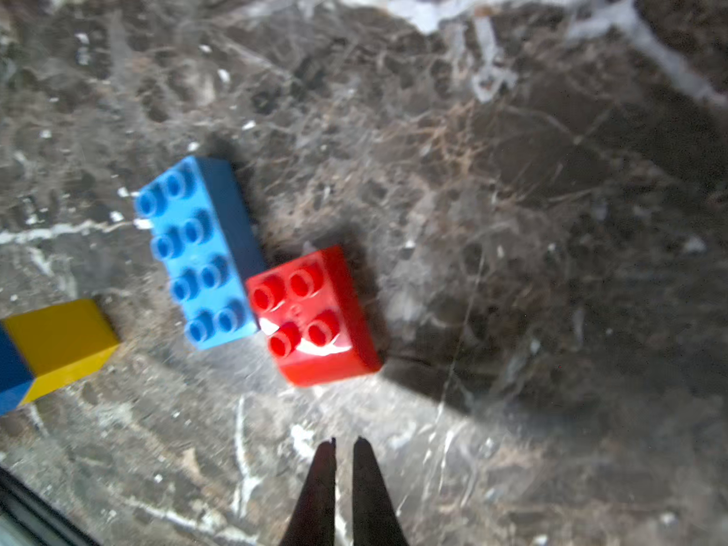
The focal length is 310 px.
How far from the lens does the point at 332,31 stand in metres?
0.102

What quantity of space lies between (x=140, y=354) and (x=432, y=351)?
0.517 ft

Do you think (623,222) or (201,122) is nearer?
(623,222)

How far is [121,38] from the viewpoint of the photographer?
125 mm

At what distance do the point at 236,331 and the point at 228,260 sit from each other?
2.5 centimetres

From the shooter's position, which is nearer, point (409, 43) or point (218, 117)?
point (409, 43)

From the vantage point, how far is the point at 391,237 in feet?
0.358

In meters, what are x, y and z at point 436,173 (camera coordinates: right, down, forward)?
(0.023, -0.030, 0.101)

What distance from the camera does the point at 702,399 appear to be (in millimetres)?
93

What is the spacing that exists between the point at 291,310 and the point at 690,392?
0.390ft

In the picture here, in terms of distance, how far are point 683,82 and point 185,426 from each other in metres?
0.228

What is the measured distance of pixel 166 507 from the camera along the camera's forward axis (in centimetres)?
17.9

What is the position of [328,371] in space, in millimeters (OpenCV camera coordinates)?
(-13, 32, 106)

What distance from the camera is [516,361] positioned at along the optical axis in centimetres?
10.5

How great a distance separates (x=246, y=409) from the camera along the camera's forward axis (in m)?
0.144

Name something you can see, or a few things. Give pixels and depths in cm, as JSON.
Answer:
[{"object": "red studded brick", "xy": [313, 314], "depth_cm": 10.2}]

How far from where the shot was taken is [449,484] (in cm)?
12.0
